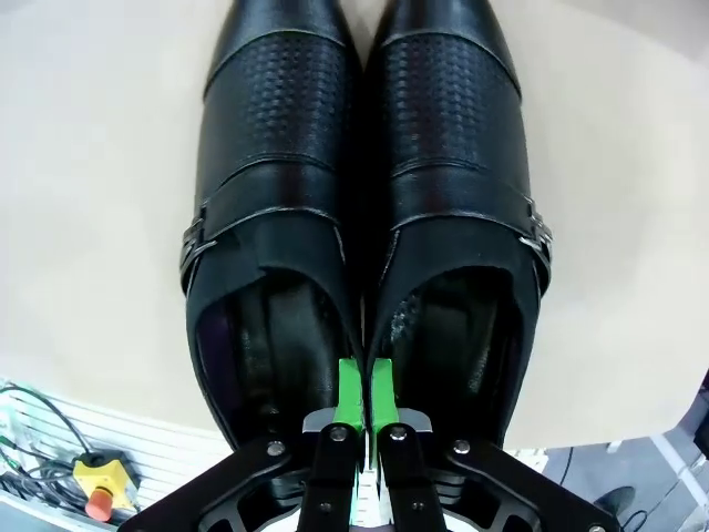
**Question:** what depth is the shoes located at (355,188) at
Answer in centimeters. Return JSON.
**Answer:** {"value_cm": 15.0}

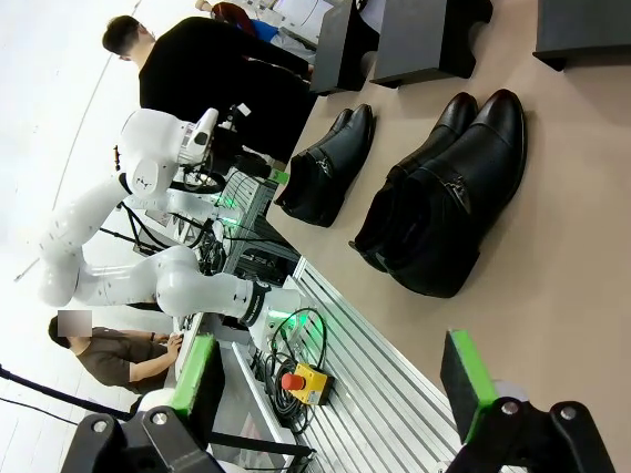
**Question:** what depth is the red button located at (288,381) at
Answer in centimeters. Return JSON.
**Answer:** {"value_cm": 81.9}

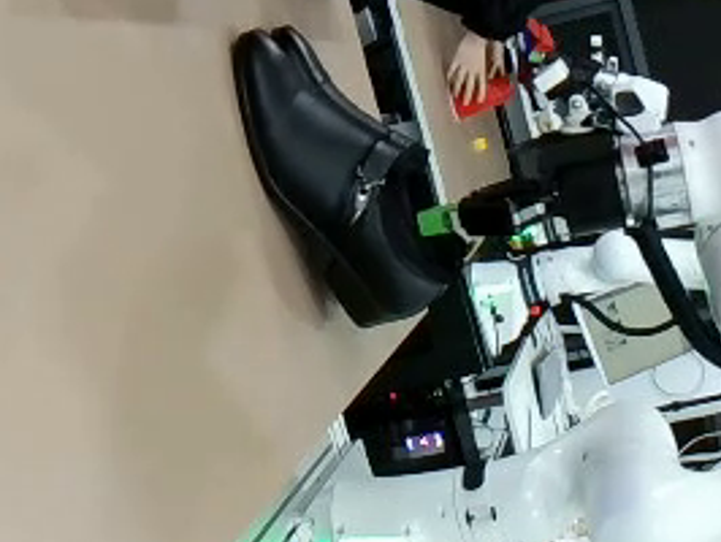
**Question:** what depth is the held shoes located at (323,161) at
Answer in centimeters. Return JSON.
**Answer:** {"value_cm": 77.6}

